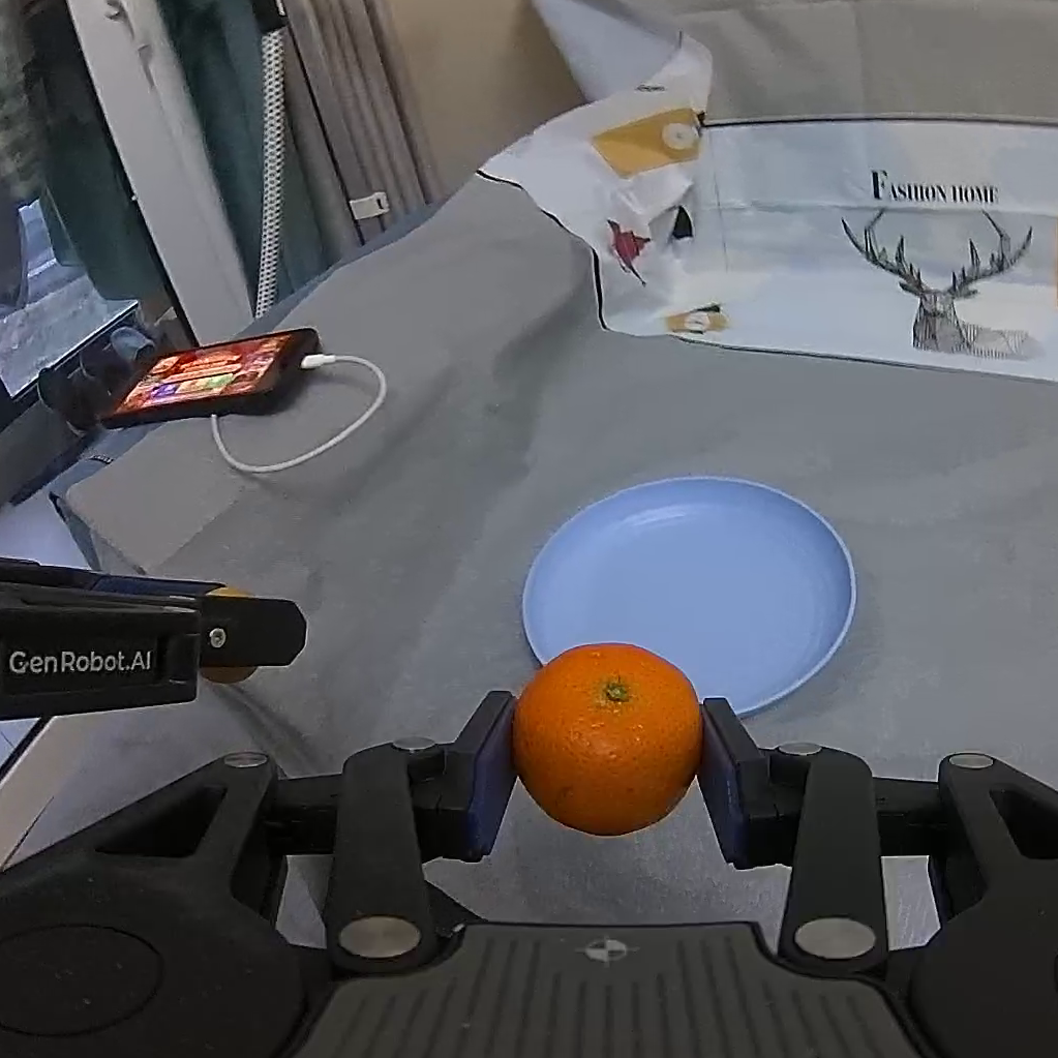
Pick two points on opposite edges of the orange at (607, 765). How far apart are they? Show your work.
True size ≈ 3.3 cm
Endpoints: (607, 643), (607, 836)
Size in pixels = 836 - 643 = 193 px
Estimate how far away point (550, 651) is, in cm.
43.8
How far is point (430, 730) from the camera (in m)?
0.425
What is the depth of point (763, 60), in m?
0.638
